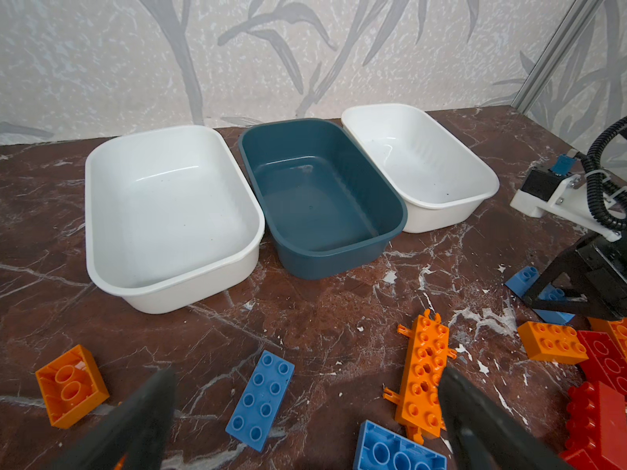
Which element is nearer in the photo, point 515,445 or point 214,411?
point 515,445

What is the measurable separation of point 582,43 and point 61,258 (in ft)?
3.350

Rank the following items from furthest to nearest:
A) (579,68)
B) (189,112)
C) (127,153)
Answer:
(579,68) > (189,112) > (127,153)

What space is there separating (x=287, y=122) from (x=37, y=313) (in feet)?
1.215

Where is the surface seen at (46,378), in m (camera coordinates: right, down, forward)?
(-0.222, 0.111, 0.213)

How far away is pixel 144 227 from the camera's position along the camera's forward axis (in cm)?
33.5

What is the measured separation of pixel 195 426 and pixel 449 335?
0.860 feet

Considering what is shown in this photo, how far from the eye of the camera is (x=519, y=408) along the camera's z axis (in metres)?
0.254

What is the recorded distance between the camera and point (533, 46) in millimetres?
625

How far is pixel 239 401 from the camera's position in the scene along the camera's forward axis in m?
0.233

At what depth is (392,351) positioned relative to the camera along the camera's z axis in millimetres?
275

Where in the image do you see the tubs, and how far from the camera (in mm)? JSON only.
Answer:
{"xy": [183, 292], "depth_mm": 251}

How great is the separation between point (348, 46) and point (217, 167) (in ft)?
1.106

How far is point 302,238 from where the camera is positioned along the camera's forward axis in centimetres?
34.9

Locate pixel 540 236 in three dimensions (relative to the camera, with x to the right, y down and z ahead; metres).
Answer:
(0.339, 0.002, 0.404)

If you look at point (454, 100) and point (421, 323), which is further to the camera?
point (454, 100)

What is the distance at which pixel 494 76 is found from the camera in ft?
2.130

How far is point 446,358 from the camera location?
0.841 feet
